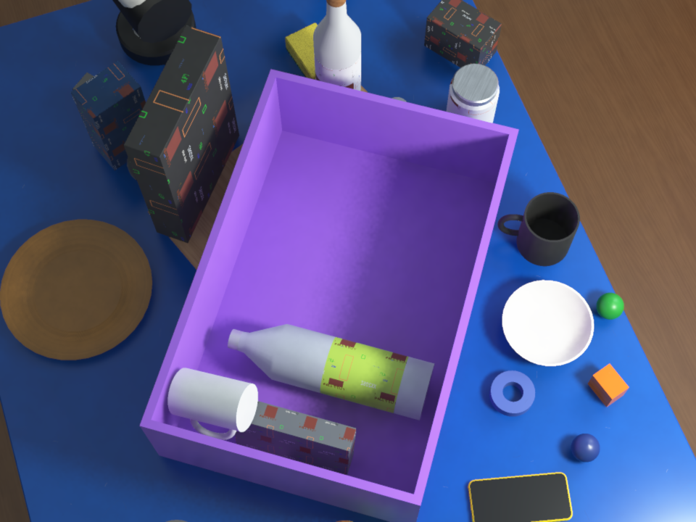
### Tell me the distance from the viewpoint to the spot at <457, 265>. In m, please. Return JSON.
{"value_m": 1.85}

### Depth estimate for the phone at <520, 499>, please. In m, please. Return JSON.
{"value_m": 1.70}

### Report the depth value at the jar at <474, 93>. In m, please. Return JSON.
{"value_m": 1.85}

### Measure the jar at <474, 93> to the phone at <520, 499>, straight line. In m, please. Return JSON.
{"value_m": 0.65}

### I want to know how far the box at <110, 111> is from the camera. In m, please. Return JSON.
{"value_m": 1.79}

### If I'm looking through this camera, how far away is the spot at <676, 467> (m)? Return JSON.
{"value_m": 1.72}

